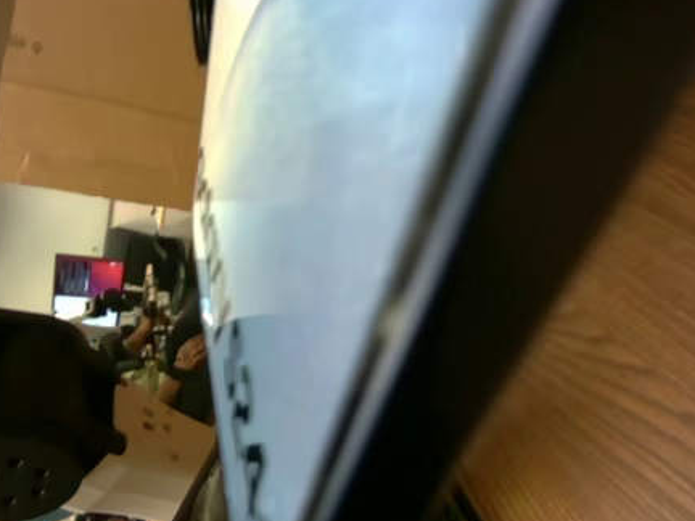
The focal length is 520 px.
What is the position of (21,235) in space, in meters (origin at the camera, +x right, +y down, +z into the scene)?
(-2.142, -0.165, 3.192)

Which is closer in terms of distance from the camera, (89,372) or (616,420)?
(89,372)

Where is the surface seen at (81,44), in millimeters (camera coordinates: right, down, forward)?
(-359, -293, 666)

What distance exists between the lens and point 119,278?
3303 millimetres

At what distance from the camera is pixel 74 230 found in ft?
10.79

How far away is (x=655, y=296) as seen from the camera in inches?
14.10

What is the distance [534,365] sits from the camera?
17.16 inches

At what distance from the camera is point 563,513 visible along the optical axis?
0.40 m

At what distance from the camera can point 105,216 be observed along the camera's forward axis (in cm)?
333.3

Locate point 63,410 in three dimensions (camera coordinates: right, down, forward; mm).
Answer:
(-144, 76, 247)

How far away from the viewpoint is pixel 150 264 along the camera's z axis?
337.2cm

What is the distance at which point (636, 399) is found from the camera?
0.36 m

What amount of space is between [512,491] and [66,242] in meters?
3.49

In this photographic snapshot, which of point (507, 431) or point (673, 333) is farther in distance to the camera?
point (507, 431)

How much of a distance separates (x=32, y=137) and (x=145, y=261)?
282.9 centimetres

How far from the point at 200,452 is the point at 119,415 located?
6.3cm

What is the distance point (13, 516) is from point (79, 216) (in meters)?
3.47

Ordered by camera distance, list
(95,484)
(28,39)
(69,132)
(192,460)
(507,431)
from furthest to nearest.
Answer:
(69,132)
(28,39)
(507,431)
(192,460)
(95,484)

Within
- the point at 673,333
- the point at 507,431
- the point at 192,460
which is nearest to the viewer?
the point at 192,460

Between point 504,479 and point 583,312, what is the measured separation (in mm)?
156

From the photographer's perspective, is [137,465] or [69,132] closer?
[137,465]

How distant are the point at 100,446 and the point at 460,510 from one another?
0.35 meters

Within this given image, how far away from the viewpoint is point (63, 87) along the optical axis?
2.238ft
